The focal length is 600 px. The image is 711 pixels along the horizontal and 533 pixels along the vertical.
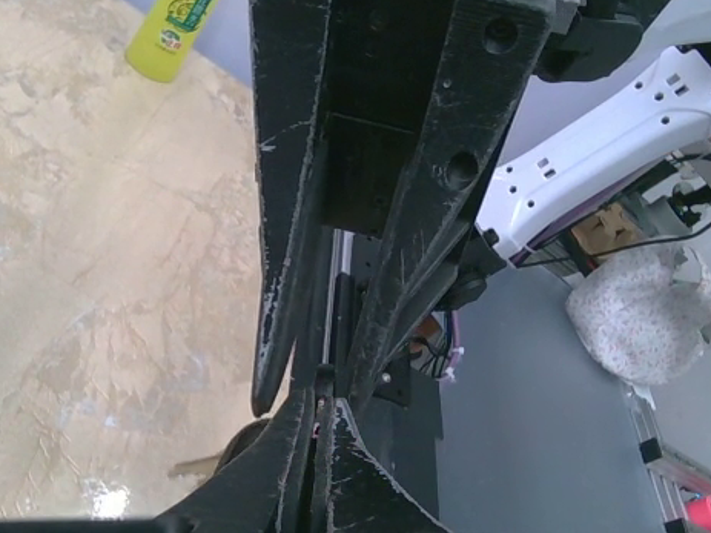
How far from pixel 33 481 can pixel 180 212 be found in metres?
0.25

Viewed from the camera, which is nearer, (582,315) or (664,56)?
(664,56)

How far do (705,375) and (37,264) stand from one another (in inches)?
90.17

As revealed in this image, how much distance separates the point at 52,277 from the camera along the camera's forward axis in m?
0.39

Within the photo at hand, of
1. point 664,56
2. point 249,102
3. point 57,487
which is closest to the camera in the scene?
point 57,487

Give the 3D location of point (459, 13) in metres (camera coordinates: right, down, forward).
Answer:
(0.023, -0.057, 0.138)

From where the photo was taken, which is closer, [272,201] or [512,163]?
[272,201]

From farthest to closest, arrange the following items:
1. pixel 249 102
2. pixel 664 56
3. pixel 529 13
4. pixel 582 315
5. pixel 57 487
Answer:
pixel 582 315 > pixel 249 102 > pixel 664 56 > pixel 57 487 > pixel 529 13

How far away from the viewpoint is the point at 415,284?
16.8 centimetres

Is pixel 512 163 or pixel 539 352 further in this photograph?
pixel 539 352

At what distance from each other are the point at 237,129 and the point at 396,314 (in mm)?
509

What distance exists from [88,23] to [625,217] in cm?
84.9

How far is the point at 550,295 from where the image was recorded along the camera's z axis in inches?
34.93

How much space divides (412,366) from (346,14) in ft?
1.48

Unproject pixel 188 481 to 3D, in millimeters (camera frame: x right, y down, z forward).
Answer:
(-106, 136, 369)

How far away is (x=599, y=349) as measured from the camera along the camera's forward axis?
840mm

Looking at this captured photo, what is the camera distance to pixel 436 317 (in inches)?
23.21

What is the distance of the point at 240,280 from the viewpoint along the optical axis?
50.4 cm

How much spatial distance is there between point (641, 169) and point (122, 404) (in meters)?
0.41

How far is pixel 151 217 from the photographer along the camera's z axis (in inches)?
18.86

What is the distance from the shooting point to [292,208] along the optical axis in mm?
162

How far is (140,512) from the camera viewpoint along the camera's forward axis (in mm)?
339

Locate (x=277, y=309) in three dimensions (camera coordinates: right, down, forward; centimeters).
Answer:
(-2.1, 1.2, 16.4)
